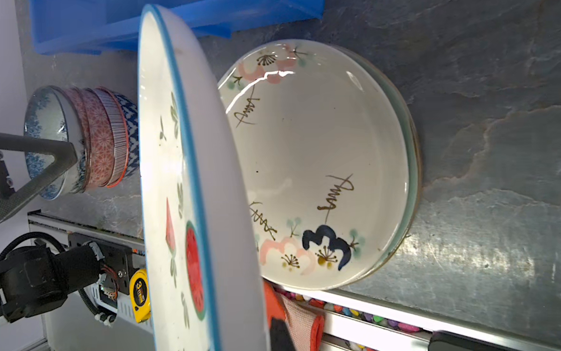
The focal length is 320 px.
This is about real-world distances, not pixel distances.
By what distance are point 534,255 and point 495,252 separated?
0.066 ft

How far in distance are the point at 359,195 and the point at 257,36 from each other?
168mm

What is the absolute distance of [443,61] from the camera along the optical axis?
23.0 cm

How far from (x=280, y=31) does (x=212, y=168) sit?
258 millimetres

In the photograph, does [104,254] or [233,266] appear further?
[104,254]

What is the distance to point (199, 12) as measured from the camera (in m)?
0.210

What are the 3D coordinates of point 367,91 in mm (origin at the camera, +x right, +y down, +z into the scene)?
(60, -56, 229)

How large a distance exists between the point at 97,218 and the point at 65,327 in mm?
302

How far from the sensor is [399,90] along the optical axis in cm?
24.7

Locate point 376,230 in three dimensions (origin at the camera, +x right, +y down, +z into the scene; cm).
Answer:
(6.9, 3.7, 24.6)

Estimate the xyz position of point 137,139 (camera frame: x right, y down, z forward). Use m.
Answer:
(-0.170, -0.041, 0.362)

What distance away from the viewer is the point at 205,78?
0.073 meters

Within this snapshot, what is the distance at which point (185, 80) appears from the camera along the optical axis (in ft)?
0.227

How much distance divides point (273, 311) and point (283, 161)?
15.0cm

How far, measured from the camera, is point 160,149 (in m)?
0.185

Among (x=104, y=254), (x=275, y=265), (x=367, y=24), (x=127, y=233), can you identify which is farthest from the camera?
(x=104, y=254)

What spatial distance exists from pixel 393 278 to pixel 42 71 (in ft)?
2.238

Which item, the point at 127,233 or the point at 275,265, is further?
the point at 127,233

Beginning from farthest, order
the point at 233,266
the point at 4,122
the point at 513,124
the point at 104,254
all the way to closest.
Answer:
the point at 4,122, the point at 104,254, the point at 513,124, the point at 233,266

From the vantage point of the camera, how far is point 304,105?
0.880ft

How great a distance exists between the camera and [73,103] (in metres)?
0.310

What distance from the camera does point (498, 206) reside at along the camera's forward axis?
0.752 feet

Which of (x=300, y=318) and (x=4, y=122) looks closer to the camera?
(x=300, y=318)
